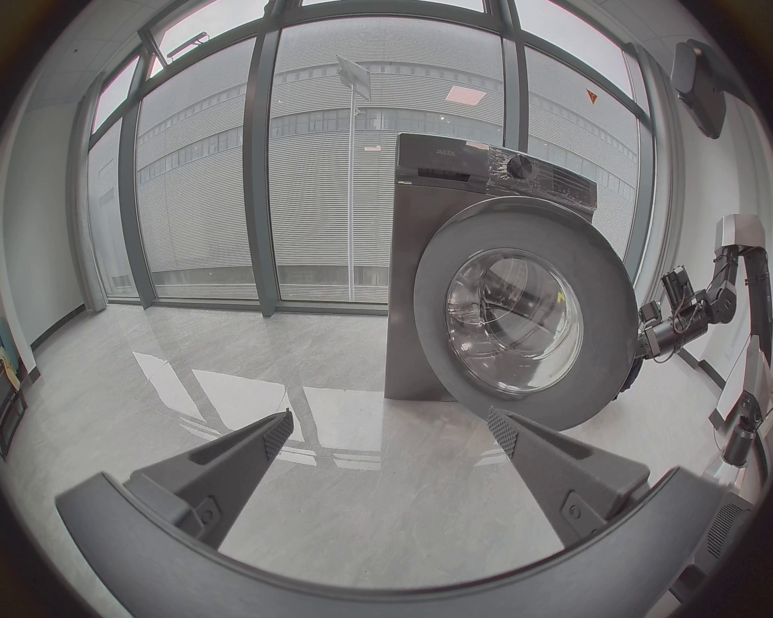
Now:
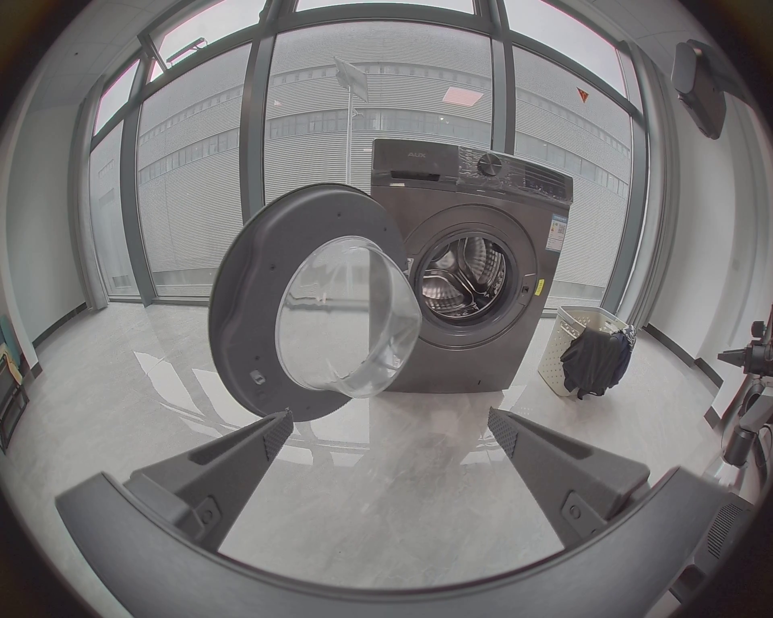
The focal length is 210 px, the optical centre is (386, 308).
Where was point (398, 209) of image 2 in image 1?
[424, 210]
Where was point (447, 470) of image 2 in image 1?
[469, 481]
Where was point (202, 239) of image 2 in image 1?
[203, 240]
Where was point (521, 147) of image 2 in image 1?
[533, 148]
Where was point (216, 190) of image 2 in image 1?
[218, 189]
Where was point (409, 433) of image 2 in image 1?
[428, 444]
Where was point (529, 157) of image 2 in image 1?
[540, 158]
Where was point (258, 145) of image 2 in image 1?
[262, 141]
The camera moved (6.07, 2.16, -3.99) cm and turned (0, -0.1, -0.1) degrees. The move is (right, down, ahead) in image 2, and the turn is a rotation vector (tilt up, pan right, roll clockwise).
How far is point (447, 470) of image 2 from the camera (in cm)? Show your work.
In image 1: (469, 481)
Lens distortion: too large to triangulate
Estimated depth ≈ 51.7 cm
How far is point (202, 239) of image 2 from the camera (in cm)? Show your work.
In image 1: (203, 240)
Lens distortion: too large to triangulate
Estimated depth ≈ 120.4 cm
